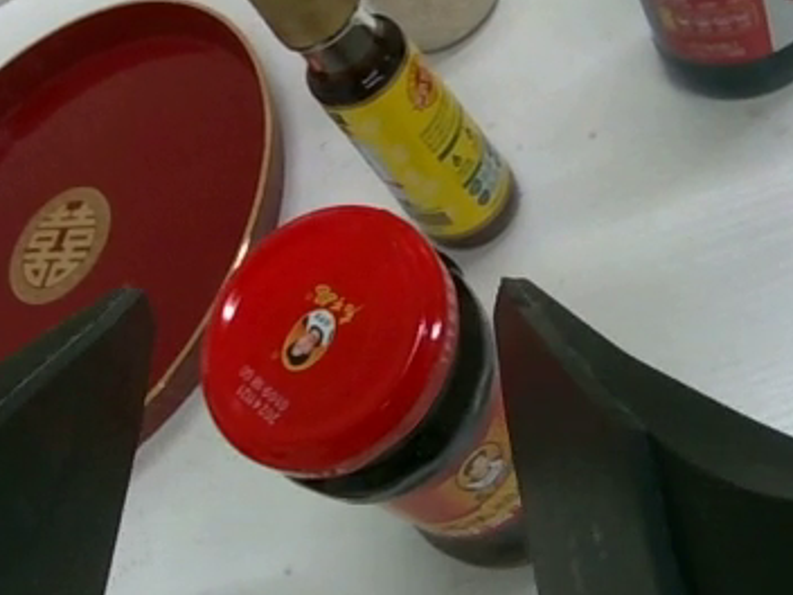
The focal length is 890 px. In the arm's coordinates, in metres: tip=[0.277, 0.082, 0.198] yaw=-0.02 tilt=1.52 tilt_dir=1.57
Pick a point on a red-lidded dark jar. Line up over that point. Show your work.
Red-lidded dark jar: pixel (350, 359)
Going straight down, the gripper lands at: (621, 551)
Error right in the image ≈ -0.020 m
Error up in the image ≈ 0.014 m
Image right, in the arm's axes = (cos(yaw), sin(yaw)) = (cos(-0.02), sin(-0.02)) = (1.000, -0.020)
Image up, in the arm's axes = (-sin(yaw), cos(yaw)) = (0.020, 1.000)
Move = error right × image right + error up × image up = -0.020 × (1.000, -0.020) + 0.014 × (0.020, 1.000) = (-0.020, 0.014) m
Target = tip + move = (0.277, 0.082) + (-0.020, 0.014) = (0.257, 0.096) m
Distance to move = √((-0.020)² + 0.014²) = 0.024 m
Lined up before the move (within 0.02 m)? 0.024 ≥ 0.02, so no
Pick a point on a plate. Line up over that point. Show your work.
Plate: pixel (113, 158)
Going straight down, the gripper lands at: (621, 551)
Error right in the image ≈ -0.238 m
Error up in the image ≈ 0.241 m
Image right, in the arm's axes = (cos(yaw), sin(yaw)) = (cos(-0.02), sin(-0.02)) = (1.000, -0.020)
Image up, in the arm's axes = (-sin(yaw), cos(yaw)) = (0.020, 1.000)
Move = error right × image right + error up × image up = -0.238 × (1.000, -0.020) + 0.241 × (0.020, 1.000) = (-0.233, 0.246) m
Target = tip + move = (0.277, 0.082) + (-0.233, 0.246) = (0.044, 0.328) m
Distance to move = √((-0.233)² + 0.246²) = 0.339 m
Lined up before the move (within 0.02 m)? 0.339 ≥ 0.02, so no
